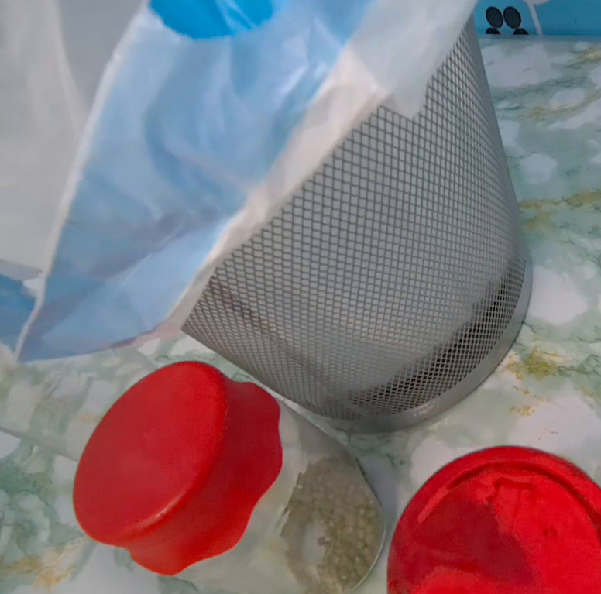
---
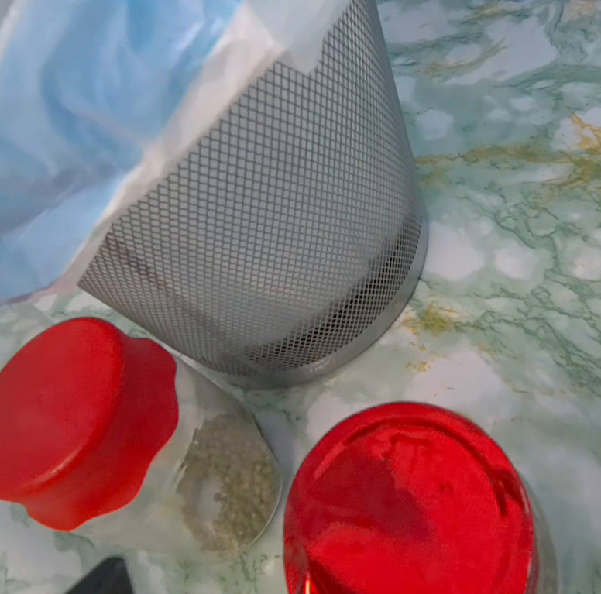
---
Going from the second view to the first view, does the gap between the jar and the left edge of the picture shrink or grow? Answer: grow
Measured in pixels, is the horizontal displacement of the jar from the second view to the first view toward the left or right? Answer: right
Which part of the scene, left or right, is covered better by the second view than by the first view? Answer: right
